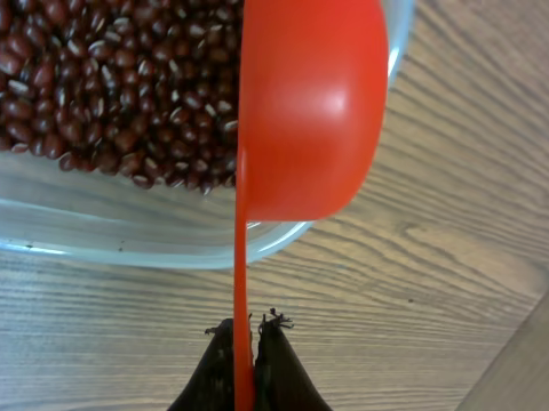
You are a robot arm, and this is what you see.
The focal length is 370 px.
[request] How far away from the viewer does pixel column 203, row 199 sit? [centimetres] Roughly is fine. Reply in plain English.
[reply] From the lens, pixel column 203, row 199 is about 19 centimeters away.
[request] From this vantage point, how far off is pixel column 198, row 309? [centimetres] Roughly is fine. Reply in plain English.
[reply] The depth of pixel column 198, row 309 is 22 centimeters.
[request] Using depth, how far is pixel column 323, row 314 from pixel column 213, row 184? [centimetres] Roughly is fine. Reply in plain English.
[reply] A string stretched from pixel column 323, row 314 to pixel column 213, row 184 would measure 17 centimeters.
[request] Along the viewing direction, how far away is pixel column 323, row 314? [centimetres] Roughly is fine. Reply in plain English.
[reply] Measured from the camera, pixel column 323, row 314 is 27 centimeters away.
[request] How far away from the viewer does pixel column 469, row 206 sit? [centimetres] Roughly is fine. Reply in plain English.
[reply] The distance from the camera to pixel column 469, row 206 is 28 centimeters.
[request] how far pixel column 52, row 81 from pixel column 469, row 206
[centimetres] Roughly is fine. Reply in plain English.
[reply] In the real scene, pixel column 52, row 81 and pixel column 469, row 206 are separated by 28 centimeters, point to point.
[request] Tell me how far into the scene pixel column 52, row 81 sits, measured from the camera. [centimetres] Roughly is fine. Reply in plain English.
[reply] Pixel column 52, row 81 appears at a camera distance of 11 centimeters.
